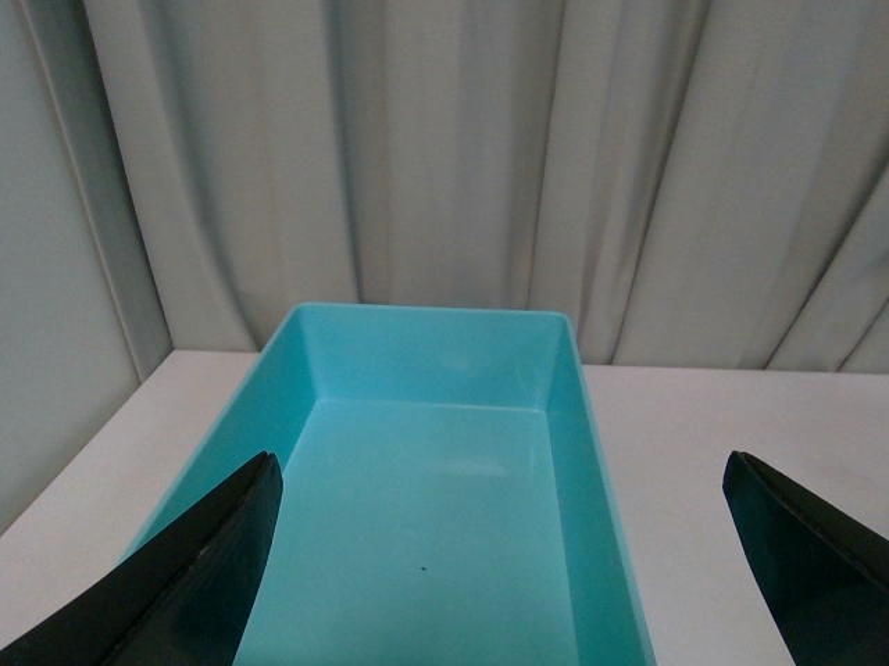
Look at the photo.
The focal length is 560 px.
- remaining gripper advance to the teal bin at (432, 312) in centimetres? A rough figure will do.
= 35
- How far laterally do the gripper fingers have to travel to be aligned with the teal bin at (432, 312) in centimetres? A rough figure will do.
= left: 2
